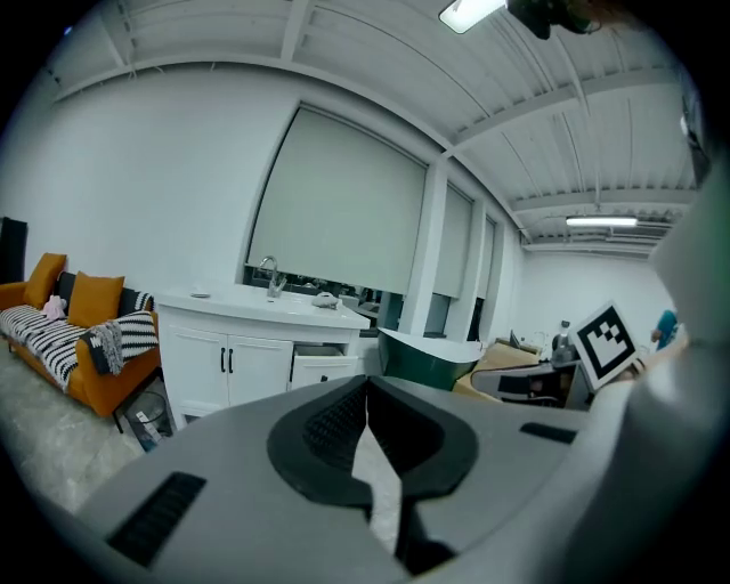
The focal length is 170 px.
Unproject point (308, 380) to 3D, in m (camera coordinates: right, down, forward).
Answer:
(-0.251, 0.396, 0.701)

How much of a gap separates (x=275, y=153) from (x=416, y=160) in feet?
5.17

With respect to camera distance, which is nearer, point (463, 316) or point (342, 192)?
point (342, 192)

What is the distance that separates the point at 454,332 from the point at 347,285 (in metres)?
1.75

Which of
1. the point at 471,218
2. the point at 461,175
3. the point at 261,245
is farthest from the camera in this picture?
the point at 471,218

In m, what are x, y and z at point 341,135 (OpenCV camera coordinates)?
(-0.231, -1.559, 1.353)

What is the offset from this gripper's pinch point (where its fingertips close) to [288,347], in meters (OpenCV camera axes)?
(-0.374, 0.211, 0.650)

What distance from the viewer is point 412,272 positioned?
1.86 meters

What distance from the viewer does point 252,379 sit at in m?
0.69

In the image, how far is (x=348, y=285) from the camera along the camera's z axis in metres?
1.76

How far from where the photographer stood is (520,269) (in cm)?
309.7

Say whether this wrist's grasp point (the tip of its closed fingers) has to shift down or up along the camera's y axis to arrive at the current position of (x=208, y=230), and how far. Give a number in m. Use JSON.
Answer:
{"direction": "up", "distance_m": 0.458}

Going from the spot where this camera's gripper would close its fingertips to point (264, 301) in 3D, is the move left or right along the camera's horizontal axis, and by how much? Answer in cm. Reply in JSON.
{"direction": "left", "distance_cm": 57.1}

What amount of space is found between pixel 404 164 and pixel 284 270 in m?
1.75

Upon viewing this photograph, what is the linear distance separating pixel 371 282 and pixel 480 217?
2.07 m

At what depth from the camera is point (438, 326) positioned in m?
2.46

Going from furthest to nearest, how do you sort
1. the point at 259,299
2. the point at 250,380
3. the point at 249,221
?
the point at 249,221
the point at 259,299
the point at 250,380

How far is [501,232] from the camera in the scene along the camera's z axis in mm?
2620

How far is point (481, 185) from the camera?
212.2cm

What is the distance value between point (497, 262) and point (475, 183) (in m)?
1.46

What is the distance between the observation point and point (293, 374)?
0.66 m

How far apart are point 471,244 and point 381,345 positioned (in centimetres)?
211.8

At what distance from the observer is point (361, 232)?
1567 mm

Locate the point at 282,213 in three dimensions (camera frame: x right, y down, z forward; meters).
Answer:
(-0.669, -0.634, 1.250)

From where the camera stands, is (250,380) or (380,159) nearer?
(250,380)

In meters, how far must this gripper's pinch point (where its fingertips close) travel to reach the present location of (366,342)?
1.52

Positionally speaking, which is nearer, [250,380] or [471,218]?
[250,380]
